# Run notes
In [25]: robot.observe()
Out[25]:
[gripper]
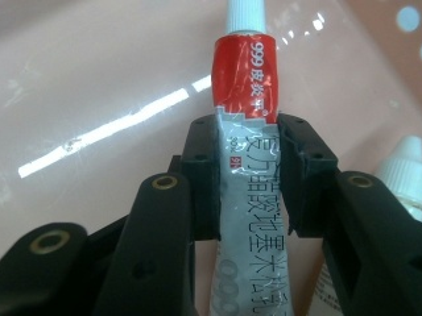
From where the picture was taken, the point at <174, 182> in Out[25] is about 7.8 centimeters away.
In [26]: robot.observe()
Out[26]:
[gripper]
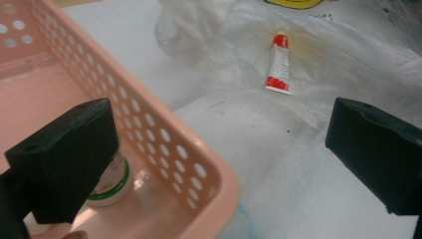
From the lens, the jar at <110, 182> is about 14.4 centimeters away.
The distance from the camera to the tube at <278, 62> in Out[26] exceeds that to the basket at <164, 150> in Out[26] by 15.2 centimeters.
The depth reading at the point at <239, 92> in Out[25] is 9.0 centimeters.
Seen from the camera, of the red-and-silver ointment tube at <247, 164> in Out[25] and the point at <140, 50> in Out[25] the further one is the point at <140, 50> in Out[25].
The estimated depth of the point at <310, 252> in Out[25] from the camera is 11.2 centimeters.
